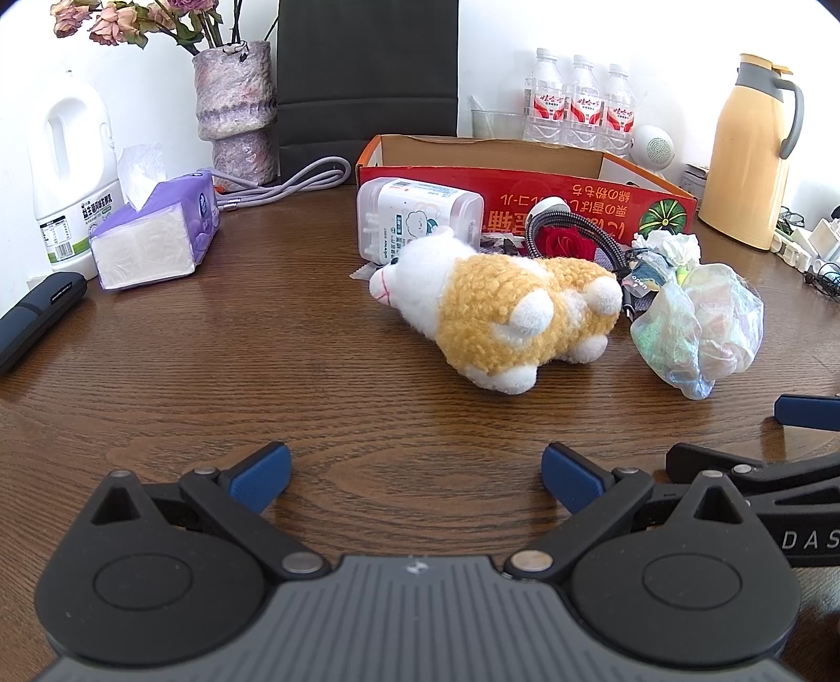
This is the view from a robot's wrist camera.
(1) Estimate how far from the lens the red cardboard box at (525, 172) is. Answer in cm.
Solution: about 27.9 centimetres
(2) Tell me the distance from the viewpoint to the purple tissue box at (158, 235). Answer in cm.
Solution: about 25.8 centimetres
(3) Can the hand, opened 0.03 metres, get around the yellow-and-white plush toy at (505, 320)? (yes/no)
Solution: no
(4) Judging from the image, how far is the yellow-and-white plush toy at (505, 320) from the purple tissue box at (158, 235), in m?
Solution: about 0.280 metres
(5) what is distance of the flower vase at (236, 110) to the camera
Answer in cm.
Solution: about 43.7 centimetres
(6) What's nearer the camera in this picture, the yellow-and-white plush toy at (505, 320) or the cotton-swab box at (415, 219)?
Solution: the yellow-and-white plush toy
